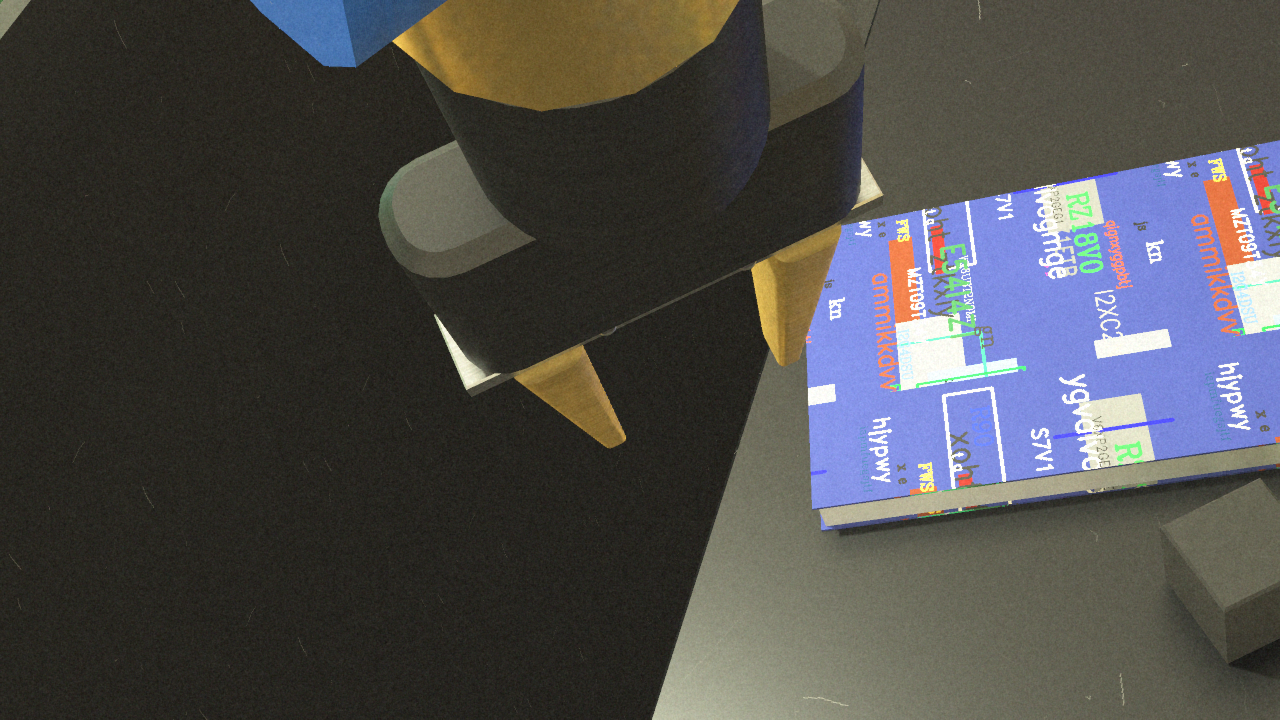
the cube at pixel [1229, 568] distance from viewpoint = 0.485 metres
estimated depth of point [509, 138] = 0.222 metres
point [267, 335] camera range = 0.887 metres
